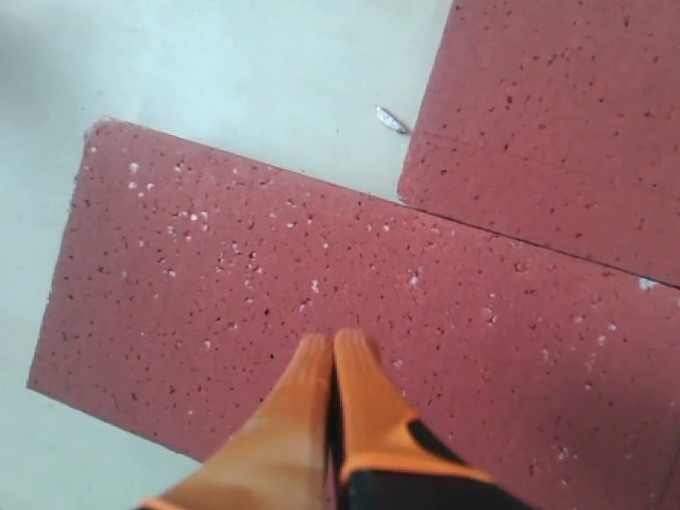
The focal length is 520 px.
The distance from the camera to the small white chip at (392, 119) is 0.234 metres.
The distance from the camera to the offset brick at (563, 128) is 0.176 metres.
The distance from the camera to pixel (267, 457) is 0.070 metres.
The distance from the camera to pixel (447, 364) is 0.185 metres.
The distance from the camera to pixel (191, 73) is 0.256 metres.
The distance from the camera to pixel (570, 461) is 0.178 metres.
